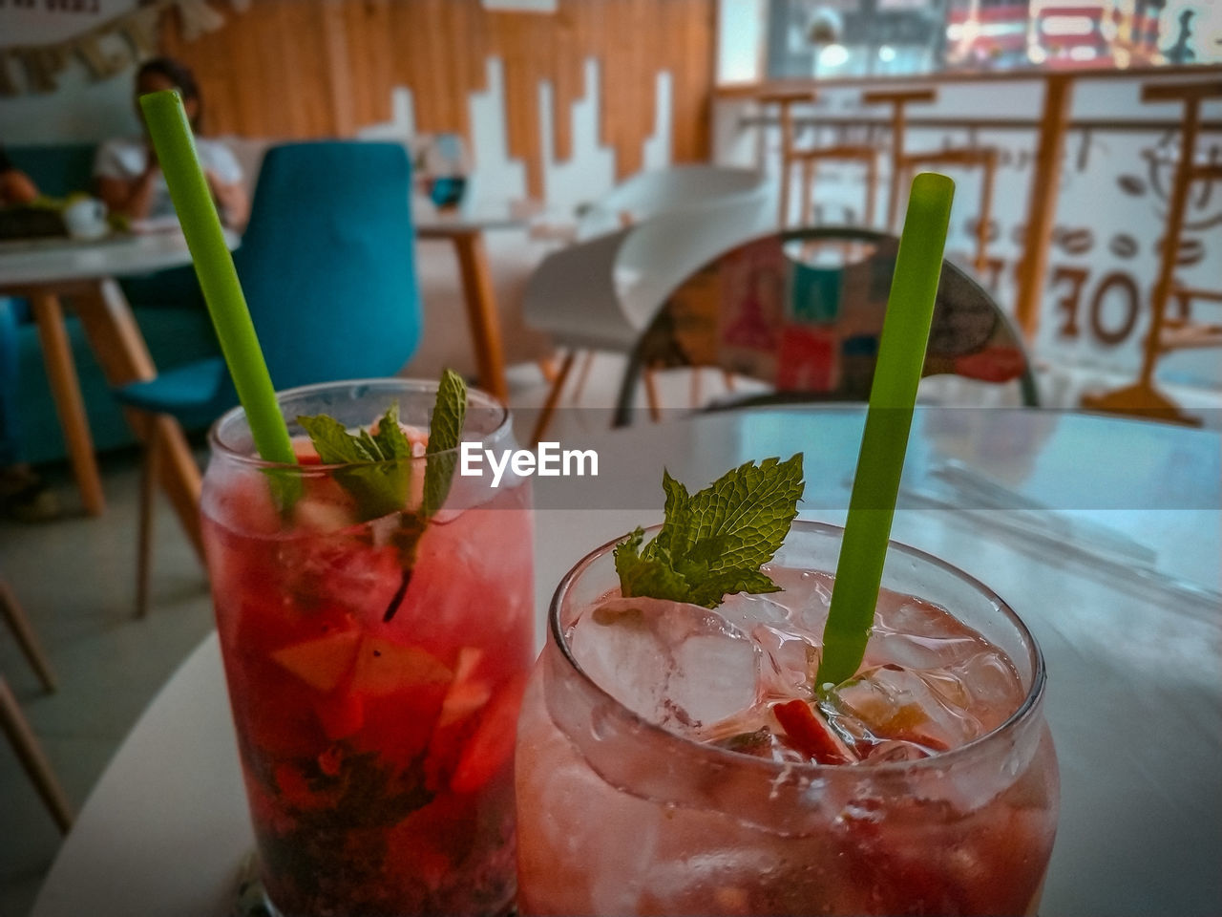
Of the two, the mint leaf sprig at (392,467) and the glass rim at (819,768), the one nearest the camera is the glass rim.
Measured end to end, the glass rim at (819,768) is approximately three inches.
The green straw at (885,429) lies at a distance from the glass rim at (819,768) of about two inches.
